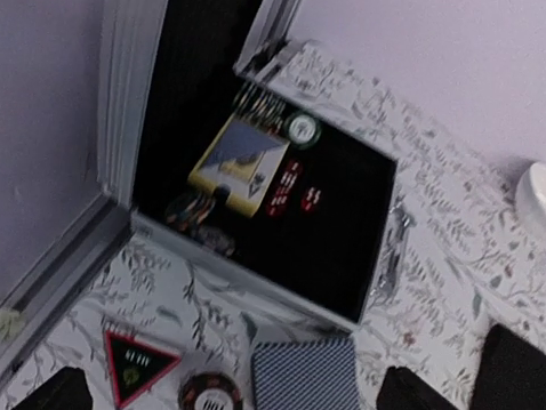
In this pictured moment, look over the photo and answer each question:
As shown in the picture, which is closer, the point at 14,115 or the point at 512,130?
the point at 14,115

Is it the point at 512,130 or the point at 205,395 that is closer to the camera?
the point at 205,395

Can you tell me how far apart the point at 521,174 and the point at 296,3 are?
421mm

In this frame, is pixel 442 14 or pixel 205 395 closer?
pixel 205 395

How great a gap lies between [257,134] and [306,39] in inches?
9.80

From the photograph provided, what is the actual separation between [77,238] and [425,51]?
47.4 cm

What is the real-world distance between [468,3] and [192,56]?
370 mm

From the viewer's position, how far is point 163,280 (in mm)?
299

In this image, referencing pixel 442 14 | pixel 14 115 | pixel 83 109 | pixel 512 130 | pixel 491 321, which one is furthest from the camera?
pixel 512 130

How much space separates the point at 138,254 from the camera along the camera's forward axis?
0.304 meters

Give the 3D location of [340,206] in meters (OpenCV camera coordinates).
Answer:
(0.067, 0.001, 0.379)

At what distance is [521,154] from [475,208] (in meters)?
0.131

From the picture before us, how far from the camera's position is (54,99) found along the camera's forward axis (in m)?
0.207

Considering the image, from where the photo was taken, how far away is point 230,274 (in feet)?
0.996

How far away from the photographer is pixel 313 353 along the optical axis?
11.16 inches

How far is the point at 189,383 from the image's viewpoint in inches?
9.71

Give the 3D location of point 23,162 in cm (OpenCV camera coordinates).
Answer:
(-16.0, -2.7, 21.4)

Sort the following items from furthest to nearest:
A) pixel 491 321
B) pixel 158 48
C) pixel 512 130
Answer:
1. pixel 512 130
2. pixel 491 321
3. pixel 158 48

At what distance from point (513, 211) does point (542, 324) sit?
0.169 m

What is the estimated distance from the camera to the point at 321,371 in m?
0.281

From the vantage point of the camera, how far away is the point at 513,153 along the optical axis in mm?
506

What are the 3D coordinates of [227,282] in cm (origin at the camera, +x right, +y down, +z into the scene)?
(-3.7, 6.4, 31.6)

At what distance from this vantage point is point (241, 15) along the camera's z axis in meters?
0.283
